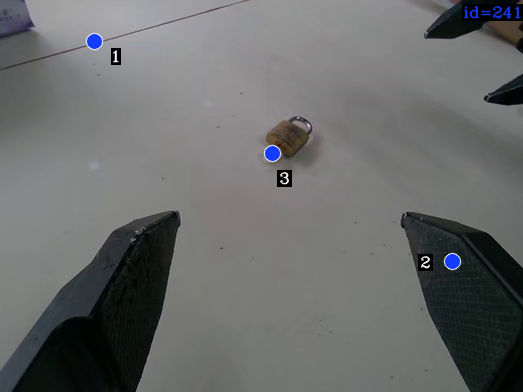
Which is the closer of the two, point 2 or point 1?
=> point 2
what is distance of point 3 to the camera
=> 22.3 cm
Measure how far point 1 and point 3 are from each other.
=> 17.9 cm
